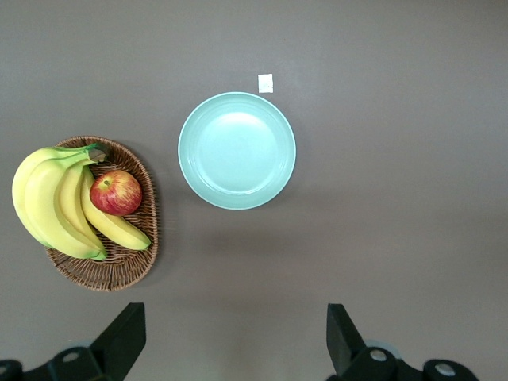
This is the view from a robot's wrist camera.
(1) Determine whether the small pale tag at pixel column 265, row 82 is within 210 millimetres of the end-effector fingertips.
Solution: No
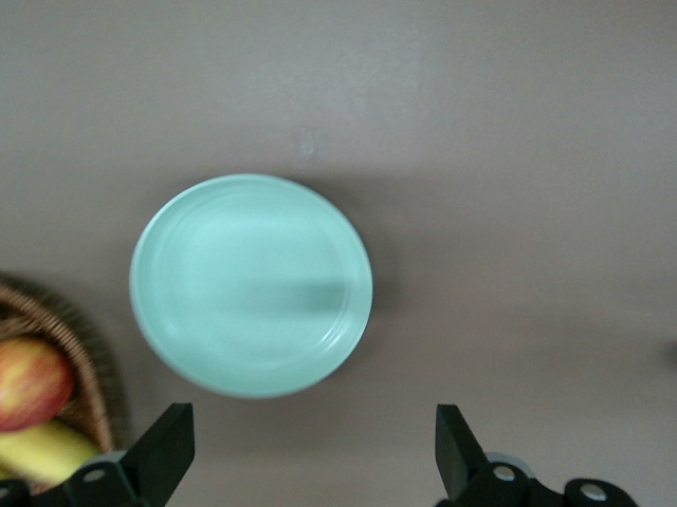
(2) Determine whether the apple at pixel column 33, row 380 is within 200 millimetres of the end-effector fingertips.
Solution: No
